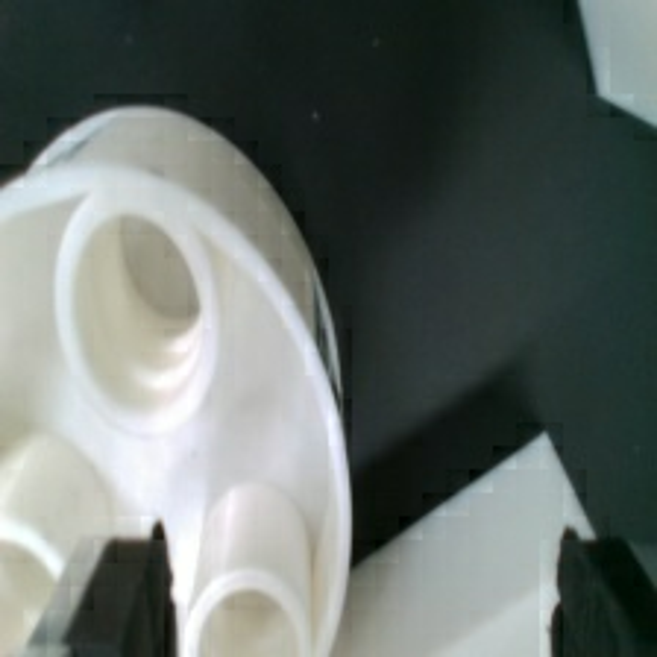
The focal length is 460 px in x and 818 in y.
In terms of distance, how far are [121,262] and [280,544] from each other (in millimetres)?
57

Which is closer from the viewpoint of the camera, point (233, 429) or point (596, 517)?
point (233, 429)

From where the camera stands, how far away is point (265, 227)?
0.108 m

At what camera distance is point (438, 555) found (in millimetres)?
137

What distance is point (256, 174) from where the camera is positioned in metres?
0.117

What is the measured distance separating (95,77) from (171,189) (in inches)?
1.33

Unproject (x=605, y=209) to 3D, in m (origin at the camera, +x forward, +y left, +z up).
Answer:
(0.126, -0.074, 0.017)

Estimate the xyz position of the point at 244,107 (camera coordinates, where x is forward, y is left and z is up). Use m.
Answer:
(0.115, 0.022, 0.030)

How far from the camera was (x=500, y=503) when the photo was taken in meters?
0.137

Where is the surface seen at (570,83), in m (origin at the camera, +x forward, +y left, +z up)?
(0.117, -0.060, 0.034)

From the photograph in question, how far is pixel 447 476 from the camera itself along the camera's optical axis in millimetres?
144

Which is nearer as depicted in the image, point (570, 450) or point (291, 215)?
point (291, 215)

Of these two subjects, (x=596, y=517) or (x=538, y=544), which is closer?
(x=538, y=544)

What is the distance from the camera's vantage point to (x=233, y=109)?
115 mm

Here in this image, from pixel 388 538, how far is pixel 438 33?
0.087 meters

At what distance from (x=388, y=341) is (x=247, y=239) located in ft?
0.172

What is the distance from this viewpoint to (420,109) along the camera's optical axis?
0.384 ft

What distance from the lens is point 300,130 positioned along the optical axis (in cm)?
11.7

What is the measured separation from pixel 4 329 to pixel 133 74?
4.8cm

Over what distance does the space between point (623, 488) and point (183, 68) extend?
5.86 inches

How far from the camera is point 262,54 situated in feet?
0.367
